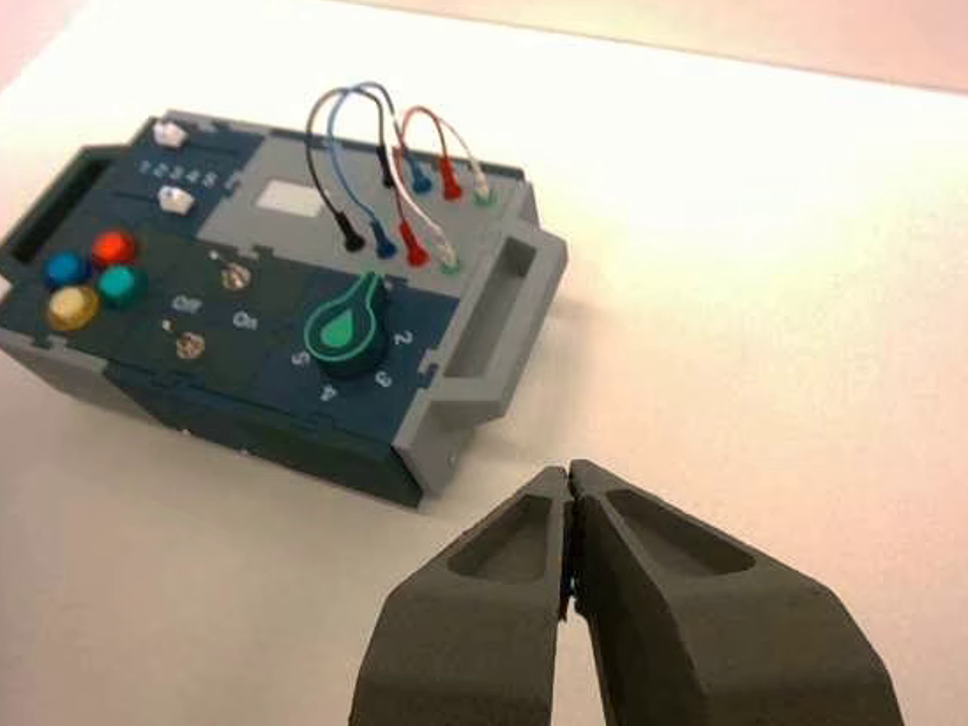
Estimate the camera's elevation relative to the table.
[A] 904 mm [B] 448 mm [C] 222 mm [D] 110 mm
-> [B] 448 mm
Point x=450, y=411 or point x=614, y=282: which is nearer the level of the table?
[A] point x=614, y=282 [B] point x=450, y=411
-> [A] point x=614, y=282
